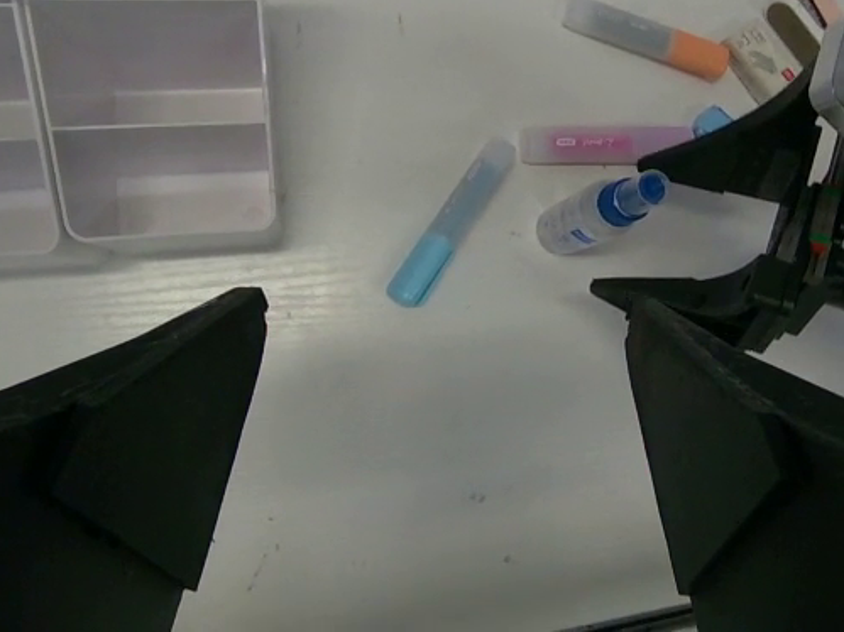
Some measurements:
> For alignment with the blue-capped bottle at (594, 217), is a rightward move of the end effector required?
Yes.
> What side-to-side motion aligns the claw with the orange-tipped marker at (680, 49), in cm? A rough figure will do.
15 cm right.
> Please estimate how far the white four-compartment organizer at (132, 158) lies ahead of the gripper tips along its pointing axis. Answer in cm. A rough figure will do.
16 cm.
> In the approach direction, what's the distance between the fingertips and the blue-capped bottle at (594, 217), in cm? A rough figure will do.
14 cm.
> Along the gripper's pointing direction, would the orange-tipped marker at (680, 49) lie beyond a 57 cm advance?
No.
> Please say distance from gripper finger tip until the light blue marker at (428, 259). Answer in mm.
240 mm.
